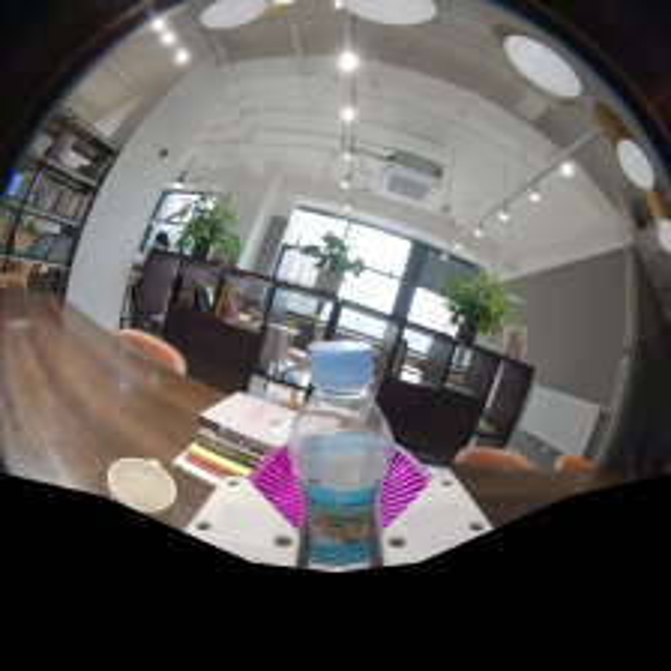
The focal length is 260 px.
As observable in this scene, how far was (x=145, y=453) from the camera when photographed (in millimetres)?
307

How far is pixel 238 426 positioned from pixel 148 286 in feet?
6.451

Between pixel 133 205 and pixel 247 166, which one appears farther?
pixel 247 166

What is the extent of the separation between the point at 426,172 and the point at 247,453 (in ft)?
11.742

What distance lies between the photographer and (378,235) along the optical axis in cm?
620.1

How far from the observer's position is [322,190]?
5781mm

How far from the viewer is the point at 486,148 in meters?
2.634

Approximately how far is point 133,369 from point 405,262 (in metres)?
6.358

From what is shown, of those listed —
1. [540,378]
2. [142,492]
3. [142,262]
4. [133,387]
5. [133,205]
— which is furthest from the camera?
[540,378]

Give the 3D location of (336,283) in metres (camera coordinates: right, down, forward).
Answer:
(0.004, -0.328, 1.645)

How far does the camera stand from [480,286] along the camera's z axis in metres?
1.577

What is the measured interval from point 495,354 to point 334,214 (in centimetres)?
590.5

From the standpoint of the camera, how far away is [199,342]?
1522 millimetres

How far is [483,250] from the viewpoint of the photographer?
5.385 metres

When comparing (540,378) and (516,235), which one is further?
(516,235)

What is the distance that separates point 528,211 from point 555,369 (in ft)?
9.268

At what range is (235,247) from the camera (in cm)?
181.1

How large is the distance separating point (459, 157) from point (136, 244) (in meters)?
4.844

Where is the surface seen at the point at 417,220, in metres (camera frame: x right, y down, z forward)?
(1.933, -2.718, 5.594)

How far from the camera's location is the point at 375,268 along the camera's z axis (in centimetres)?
622.8

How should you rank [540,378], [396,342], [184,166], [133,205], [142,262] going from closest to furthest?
[396,342] < [133,205] < [142,262] < [540,378] < [184,166]

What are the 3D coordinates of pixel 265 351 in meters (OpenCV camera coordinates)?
(-0.444, 0.107, 1.592)

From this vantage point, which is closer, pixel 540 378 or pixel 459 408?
pixel 459 408
